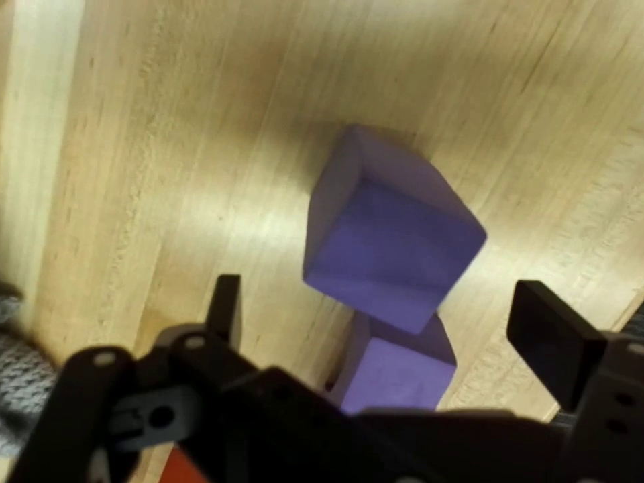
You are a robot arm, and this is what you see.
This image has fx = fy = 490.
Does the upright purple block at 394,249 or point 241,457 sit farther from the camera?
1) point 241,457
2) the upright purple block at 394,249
2
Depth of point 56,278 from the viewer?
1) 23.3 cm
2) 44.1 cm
1
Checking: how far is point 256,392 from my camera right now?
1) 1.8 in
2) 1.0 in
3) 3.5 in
3
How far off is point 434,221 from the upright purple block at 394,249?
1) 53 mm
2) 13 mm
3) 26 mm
2
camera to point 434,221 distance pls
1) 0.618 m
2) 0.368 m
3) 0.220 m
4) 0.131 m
4
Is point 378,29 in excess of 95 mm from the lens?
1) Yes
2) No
1
